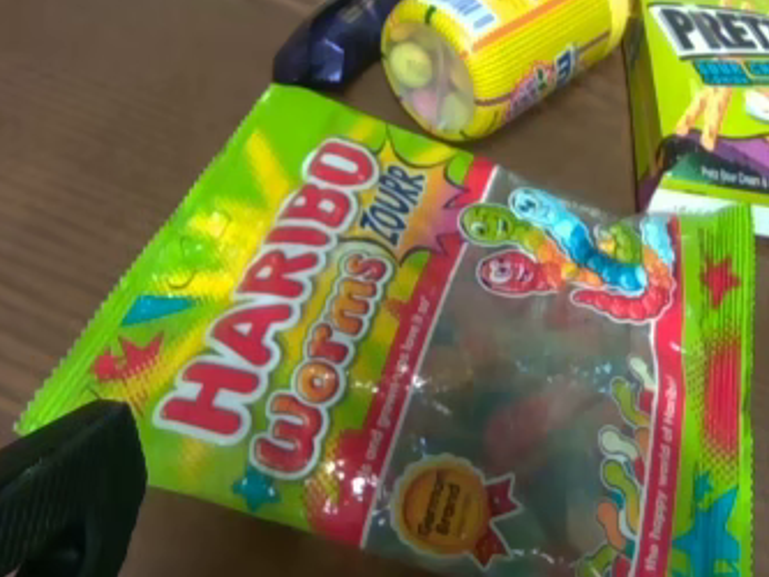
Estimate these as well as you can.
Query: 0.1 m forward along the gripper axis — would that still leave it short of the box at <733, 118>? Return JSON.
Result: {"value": true}
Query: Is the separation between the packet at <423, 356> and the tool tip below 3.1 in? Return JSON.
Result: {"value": false}
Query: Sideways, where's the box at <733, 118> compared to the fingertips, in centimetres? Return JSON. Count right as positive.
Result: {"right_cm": 9.6}
